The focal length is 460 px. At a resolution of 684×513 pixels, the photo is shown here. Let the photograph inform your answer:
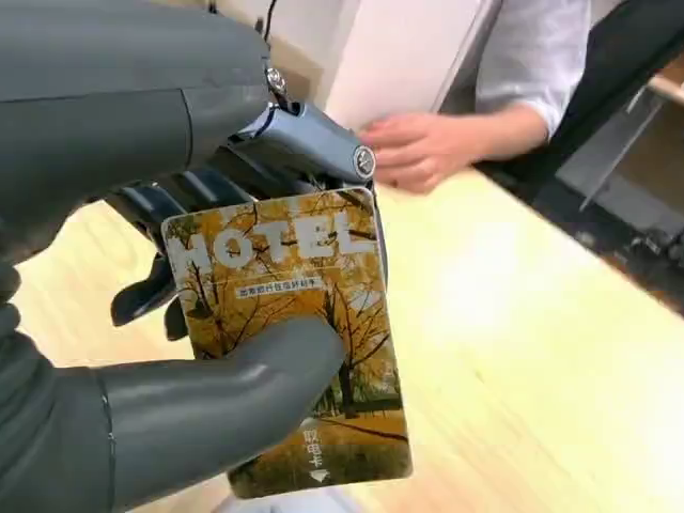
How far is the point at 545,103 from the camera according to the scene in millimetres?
588

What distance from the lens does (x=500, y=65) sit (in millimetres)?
591

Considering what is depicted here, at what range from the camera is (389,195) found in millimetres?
465

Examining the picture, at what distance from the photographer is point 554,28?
21.49 inches

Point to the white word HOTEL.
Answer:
[279, 242]

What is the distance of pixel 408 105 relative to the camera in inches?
22.38
